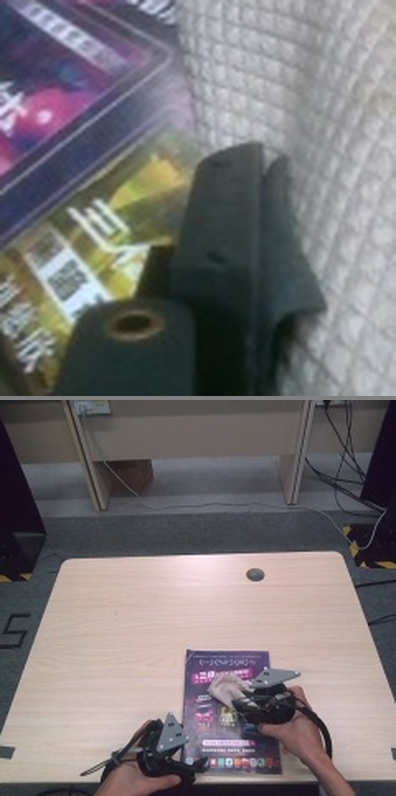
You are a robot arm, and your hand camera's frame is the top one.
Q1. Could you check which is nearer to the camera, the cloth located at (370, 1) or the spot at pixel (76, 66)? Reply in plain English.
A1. The cloth located at (370, 1).

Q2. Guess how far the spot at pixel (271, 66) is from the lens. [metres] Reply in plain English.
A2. About 0.096 metres.

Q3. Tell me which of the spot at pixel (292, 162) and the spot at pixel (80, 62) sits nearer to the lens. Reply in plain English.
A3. It looks like the spot at pixel (292, 162) is nearer.

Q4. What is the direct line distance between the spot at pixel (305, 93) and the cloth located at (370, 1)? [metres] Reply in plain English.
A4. About 0.015 metres apart.

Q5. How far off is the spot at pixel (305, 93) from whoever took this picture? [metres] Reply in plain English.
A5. The spot at pixel (305, 93) sits about 0.091 metres away.

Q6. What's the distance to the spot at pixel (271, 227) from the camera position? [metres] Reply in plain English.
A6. Depth: 0.083 metres.

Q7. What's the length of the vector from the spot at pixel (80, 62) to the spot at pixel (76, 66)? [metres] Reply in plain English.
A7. It's about 0.001 metres.

